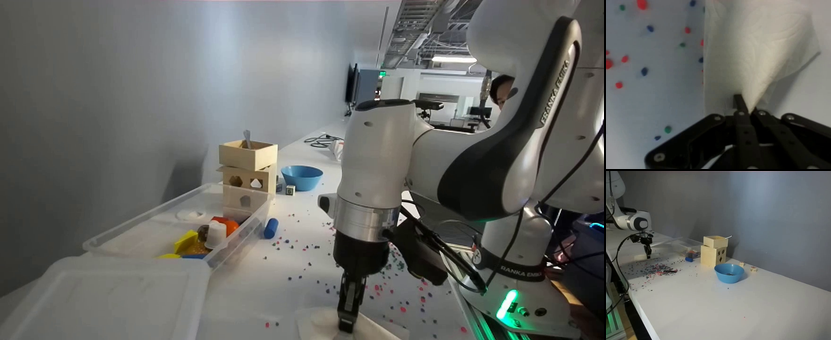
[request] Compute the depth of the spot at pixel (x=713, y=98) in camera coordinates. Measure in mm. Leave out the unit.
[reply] 166
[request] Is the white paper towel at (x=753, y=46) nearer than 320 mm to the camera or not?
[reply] yes
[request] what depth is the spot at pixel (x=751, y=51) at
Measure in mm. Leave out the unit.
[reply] 153
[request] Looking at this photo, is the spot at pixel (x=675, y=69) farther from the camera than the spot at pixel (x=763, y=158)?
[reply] yes
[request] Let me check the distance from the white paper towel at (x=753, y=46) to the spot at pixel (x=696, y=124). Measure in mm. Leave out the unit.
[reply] 83
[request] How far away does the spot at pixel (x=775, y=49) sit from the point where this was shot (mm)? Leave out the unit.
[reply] 146
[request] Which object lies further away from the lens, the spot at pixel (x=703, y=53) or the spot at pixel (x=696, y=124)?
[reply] spot at pixel (x=703, y=53)
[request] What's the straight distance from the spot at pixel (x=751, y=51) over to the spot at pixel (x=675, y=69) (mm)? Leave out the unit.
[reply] 70
